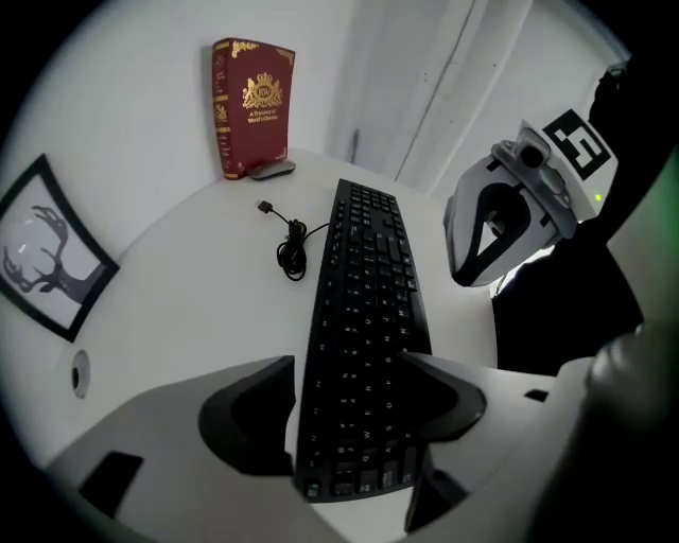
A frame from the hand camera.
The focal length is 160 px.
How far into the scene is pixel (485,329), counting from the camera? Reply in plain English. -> Pixel (485,329) lies at roughly 0.185 m from the camera.
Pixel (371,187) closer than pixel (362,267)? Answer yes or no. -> no
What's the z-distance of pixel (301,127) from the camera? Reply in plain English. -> From where the picture was taken, pixel (301,127) is about 0.433 m away.
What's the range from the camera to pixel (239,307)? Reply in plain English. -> Pixel (239,307) sits 0.152 m from the camera.
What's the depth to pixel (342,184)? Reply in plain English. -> The distance between the lens and pixel (342,184) is 0.297 m.
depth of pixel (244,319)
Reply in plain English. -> From the lens, pixel (244,319) is about 0.146 m away.
